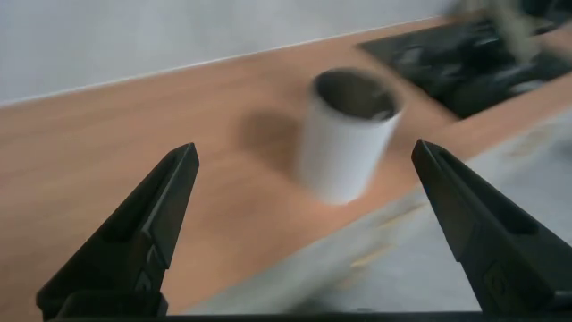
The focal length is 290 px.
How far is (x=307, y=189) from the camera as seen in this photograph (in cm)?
53.2

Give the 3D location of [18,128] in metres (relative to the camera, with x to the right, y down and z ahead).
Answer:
(-0.529, -0.072, 0.575)

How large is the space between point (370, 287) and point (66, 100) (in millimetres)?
1168

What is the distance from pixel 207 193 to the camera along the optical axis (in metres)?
0.523

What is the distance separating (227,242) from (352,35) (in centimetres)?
83.4

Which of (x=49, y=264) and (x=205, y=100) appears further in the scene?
(x=205, y=100)

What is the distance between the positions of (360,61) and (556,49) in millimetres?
792

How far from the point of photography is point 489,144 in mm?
680

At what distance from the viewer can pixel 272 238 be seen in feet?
1.583

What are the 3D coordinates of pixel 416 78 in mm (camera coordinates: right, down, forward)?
(390, -255, 855)

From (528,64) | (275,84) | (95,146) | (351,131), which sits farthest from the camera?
(528,64)

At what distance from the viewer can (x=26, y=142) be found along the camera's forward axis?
55.4 cm

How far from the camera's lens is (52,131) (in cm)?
57.7

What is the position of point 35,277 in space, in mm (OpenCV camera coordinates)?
(-351, 160, 407)

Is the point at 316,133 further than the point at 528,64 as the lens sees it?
No

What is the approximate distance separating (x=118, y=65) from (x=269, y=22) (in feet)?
1.337

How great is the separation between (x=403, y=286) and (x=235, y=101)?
1.028 m

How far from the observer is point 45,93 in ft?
2.096

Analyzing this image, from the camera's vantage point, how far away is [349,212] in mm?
530

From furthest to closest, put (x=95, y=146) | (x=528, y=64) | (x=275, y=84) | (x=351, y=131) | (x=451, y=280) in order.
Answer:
(x=451, y=280) > (x=528, y=64) > (x=275, y=84) > (x=95, y=146) > (x=351, y=131)

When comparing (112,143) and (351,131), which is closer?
(351,131)

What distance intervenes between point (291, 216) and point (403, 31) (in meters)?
0.907

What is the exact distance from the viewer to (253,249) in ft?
1.532
